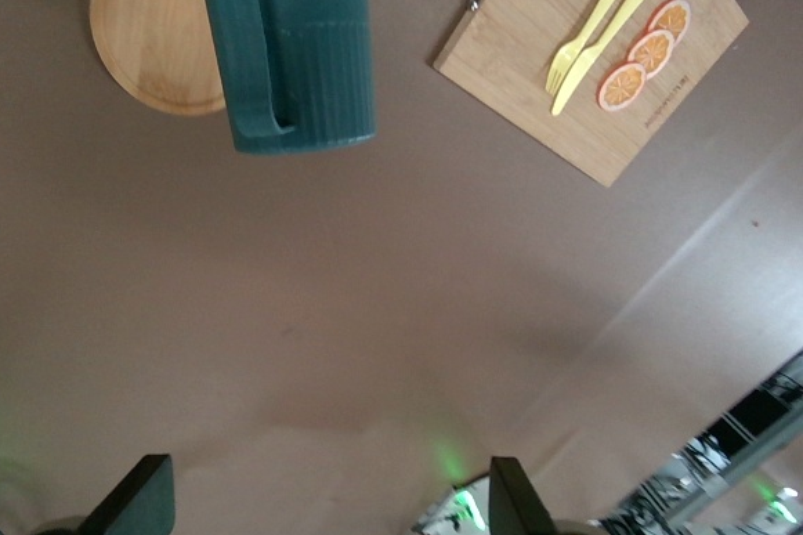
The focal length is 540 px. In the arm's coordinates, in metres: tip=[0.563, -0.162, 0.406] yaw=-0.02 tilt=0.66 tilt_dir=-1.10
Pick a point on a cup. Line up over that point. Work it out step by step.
Cup: at (300, 50)
Spot straight below the gripper: (189, 92)
Gap right in the image ≈ 0.039 m
Gap up in the image ≈ 0.088 m
Image right, in the arm's axes = (cos(yaw), sin(yaw)) = (cos(-0.02), sin(-0.02)) = (1.000, -0.020)
Image up, in the arm's axes = (-sin(yaw), cos(yaw)) = (0.020, 1.000)
Move = gap right × image right + gap up × image up = 0.039 × (1.000, -0.020) + 0.088 × (0.020, 1.000) = (0.041, 0.087) m
New position = tip + move = (0.563, -0.162) + (0.041, 0.087) = (0.604, -0.075) m
Length of the move = √(0.041² + 0.087²) = 0.096 m
Lined up before moving (within 0.02 m)? 0.096 ≥ 0.02, so no
